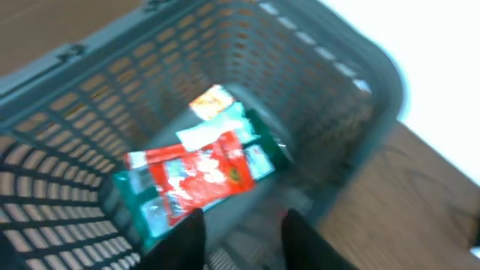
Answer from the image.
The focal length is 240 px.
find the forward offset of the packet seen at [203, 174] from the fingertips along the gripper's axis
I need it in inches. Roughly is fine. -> 11 in.
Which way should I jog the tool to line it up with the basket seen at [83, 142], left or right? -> Left.
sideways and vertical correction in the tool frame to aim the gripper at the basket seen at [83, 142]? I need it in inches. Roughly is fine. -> Left by 9 in, down by 3 in.
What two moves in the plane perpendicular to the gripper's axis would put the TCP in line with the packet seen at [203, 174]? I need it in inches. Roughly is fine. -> Left by 3 in, down by 7 in.
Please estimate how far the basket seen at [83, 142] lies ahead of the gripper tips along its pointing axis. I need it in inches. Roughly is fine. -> 9 in.
